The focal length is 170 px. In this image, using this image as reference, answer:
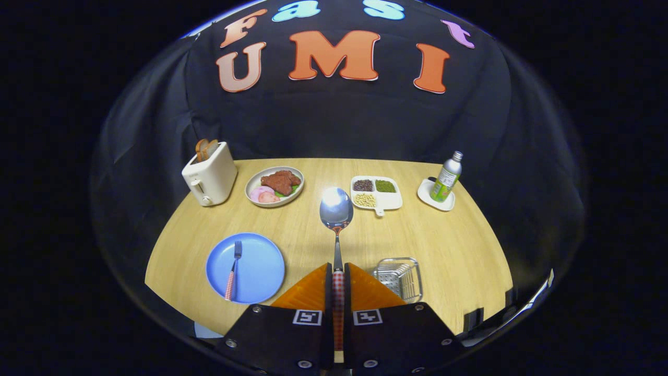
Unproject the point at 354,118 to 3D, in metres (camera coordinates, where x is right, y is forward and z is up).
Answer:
(0.065, 0.632, 0.358)

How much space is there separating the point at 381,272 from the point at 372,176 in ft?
1.234

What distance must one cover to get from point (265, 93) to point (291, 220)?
622 mm

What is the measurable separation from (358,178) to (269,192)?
29.8 cm

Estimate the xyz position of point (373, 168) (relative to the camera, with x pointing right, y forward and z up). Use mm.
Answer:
(140, 653, 119)

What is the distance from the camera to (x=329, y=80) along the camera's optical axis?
515 mm

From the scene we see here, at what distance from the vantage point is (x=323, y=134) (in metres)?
0.702

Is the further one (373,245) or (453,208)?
(453,208)

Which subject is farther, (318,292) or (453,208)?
(453,208)

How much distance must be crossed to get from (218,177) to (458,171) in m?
0.715

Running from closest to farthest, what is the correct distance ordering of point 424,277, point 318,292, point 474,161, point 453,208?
point 318,292
point 424,277
point 453,208
point 474,161

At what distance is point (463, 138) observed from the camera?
23.91 inches

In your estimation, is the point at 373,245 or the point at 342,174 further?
the point at 342,174

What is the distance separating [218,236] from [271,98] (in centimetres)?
64.3

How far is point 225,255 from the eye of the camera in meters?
0.325

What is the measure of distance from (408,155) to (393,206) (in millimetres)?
399

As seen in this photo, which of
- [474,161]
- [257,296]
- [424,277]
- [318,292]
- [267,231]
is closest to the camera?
[318,292]

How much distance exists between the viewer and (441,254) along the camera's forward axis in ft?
1.113

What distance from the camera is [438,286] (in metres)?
0.272

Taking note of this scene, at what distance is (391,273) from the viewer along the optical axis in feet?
1.012

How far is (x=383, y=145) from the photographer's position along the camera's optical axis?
0.710m

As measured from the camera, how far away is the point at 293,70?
1.583 feet

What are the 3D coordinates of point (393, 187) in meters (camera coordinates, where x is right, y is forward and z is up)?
(0.180, 0.532, 0.026)
